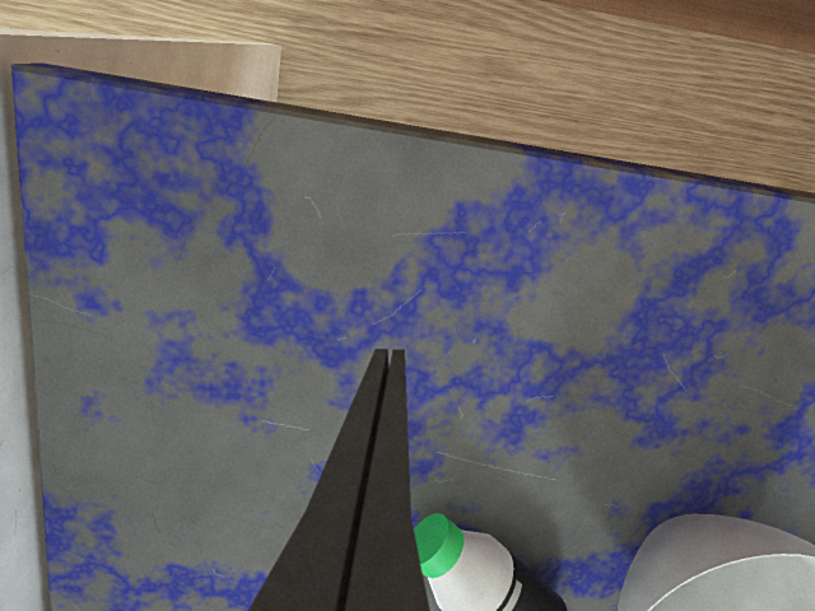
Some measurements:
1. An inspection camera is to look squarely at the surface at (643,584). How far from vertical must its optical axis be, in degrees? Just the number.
72
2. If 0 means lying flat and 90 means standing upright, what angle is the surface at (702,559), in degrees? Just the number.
79
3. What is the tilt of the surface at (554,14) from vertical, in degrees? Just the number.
90
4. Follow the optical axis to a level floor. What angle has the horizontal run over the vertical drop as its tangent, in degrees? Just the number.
23
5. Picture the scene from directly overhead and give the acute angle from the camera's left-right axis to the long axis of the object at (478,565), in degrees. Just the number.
48
